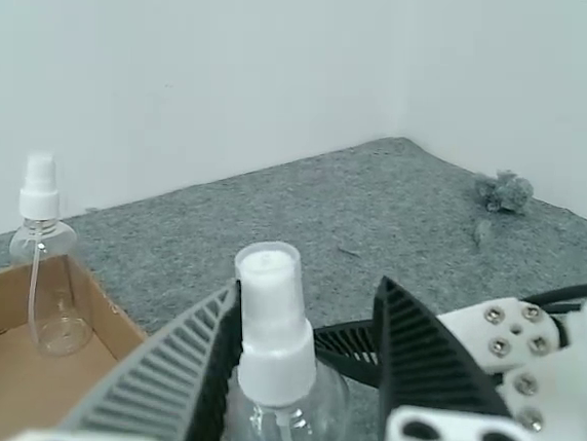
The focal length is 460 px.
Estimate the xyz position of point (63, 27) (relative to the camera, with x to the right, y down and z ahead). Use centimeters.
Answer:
(-21.5, -18.0, 43.0)

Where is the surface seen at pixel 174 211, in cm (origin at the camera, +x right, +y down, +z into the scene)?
(-14.1, -1.1, 54.9)

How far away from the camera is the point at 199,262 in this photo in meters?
0.465

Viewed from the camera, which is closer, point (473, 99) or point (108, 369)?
point (108, 369)

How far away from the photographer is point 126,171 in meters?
0.538

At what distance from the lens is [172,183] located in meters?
0.589

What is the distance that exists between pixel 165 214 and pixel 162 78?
0.503ft

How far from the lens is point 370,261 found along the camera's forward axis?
499 mm

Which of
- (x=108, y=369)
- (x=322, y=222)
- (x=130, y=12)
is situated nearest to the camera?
(x=108, y=369)

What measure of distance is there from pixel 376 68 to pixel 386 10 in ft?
0.281

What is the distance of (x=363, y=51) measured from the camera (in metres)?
0.715

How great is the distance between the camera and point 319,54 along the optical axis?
2.156 feet

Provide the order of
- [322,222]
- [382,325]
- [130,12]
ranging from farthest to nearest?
1. [322,222]
2. [130,12]
3. [382,325]

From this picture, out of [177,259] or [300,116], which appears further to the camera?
[300,116]

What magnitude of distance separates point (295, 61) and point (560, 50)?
0.349 m

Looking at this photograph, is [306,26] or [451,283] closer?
[451,283]

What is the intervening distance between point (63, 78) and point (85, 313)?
0.235 meters

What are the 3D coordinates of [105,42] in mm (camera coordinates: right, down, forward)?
(-188, -177, 461)

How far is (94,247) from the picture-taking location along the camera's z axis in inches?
18.52

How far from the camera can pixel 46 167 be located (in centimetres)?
29.2

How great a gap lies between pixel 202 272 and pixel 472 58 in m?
0.533

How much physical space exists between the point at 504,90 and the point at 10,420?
0.701 m

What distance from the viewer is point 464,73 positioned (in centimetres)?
72.3
